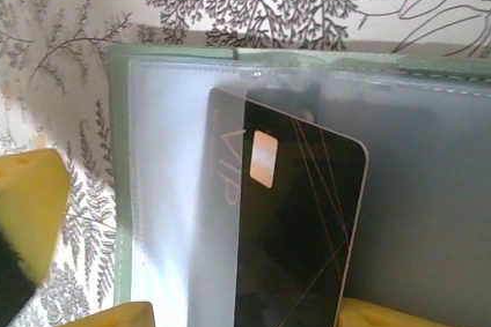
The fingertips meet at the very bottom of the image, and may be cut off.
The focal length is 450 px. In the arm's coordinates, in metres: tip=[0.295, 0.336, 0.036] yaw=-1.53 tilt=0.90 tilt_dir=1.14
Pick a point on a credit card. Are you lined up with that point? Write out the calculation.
Credit card: at (297, 253)
Where the gripper would land if lowered straight down: (274, 307)
Error right in the picture ≈ 0.008 m
Error up in the picture ≈ 0.014 m
Picture right, in the arm's axes = (cos(yaw), sin(yaw)) = (cos(-1.53), sin(-1.53)) = (0.041, -0.999)
Picture up, in the arm's axes = (-sin(yaw), cos(yaw)) = (0.999, 0.041)
Move = error right * picture right + error up * picture up = 0.008 * (0.041, -0.999) + 0.014 * (0.999, 0.041) = (0.014, -0.007) m
New position = tip + move = (0.295, 0.336) + (0.014, -0.007) = (0.309, 0.329) m
Distance to move = sqrt(0.014^2 + (-0.007)^2) = 0.016 m
Lined up (within 0.02 m)? 0.016 < 0.02, so yes
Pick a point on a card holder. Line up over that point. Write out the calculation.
Card holder: at (488, 195)
Where the gripper would land if lowered straight down: (274, 307)
Error right in the picture ≈ 0.039 m
Error up in the picture ≈ 0.027 m
Picture right, in the arm's axes = (cos(yaw), sin(yaw)) = (cos(-1.53), sin(-1.53)) = (0.041, -0.999)
Picture up, in the arm's axes = (-sin(yaw), cos(yaw)) = (0.999, 0.041)
Move = error right * picture right + error up * picture up = 0.039 * (0.041, -0.999) + 0.027 * (0.999, 0.041) = (0.029, -0.038) m
New position = tip + move = (0.295, 0.336) + (0.029, -0.038) = (0.324, 0.298) m
Distance to move = sqrt(0.029^2 + (-0.038)^2) = 0.048 m
Already lined up (within 0.02 m)? 0.048 >= 0.02, so no
